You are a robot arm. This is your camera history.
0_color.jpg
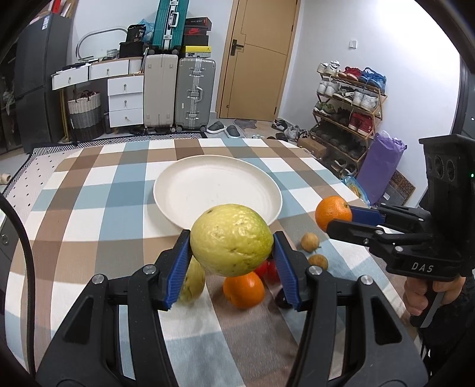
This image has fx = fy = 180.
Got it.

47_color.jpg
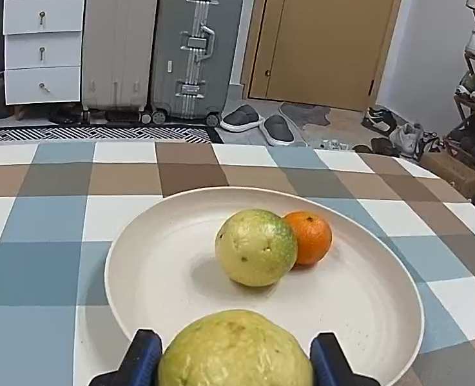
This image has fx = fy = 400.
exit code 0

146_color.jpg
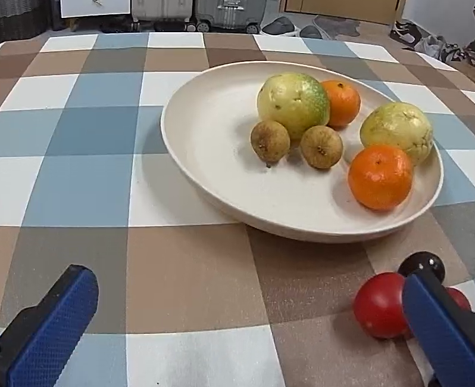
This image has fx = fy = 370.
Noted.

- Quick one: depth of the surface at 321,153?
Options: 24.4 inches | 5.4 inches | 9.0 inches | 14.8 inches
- 9.0 inches
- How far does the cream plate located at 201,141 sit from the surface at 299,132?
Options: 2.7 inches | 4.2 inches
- 2.7 inches
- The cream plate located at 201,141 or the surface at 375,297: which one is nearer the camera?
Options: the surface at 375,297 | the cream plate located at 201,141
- the surface at 375,297
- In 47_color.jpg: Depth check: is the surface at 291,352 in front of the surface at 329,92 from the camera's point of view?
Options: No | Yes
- Yes
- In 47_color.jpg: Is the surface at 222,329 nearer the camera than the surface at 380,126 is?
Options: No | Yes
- Yes
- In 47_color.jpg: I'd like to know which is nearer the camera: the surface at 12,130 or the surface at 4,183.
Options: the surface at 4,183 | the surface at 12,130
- the surface at 4,183
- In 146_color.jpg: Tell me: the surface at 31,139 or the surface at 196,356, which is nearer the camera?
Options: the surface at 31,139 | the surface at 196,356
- the surface at 196,356
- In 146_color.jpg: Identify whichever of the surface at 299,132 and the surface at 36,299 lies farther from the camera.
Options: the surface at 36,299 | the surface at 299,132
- the surface at 299,132
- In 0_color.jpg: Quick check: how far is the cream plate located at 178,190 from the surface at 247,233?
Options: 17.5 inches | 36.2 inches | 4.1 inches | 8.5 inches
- 8.5 inches
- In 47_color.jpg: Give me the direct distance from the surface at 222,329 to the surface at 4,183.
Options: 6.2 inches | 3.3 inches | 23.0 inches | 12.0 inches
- 12.0 inches
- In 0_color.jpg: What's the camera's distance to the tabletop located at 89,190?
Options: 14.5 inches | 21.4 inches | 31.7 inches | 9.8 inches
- 9.8 inches
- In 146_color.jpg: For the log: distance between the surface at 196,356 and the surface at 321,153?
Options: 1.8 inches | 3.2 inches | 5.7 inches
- 5.7 inches
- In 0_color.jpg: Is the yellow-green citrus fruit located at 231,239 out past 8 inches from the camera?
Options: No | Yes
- No
